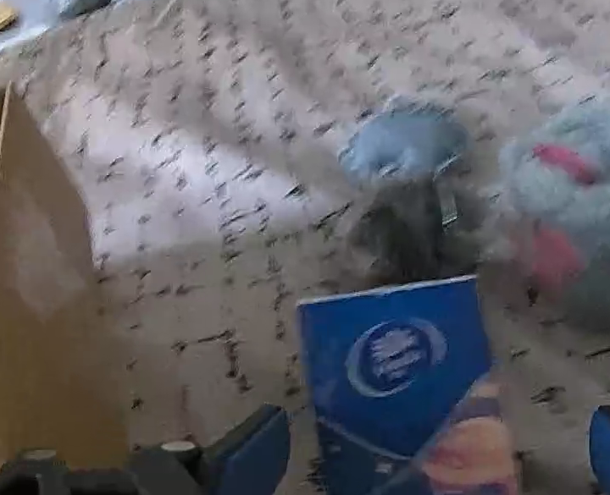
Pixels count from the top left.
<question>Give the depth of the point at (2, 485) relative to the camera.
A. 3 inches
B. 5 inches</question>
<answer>A. 3 inches</answer>
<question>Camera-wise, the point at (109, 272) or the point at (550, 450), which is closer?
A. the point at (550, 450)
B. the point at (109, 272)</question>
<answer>A. the point at (550, 450)</answer>
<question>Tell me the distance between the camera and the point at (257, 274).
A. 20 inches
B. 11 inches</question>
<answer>B. 11 inches</answer>
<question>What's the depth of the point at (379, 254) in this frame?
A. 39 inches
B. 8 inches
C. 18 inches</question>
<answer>B. 8 inches</answer>
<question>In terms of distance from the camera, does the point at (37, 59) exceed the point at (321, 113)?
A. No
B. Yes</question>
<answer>B. Yes</answer>
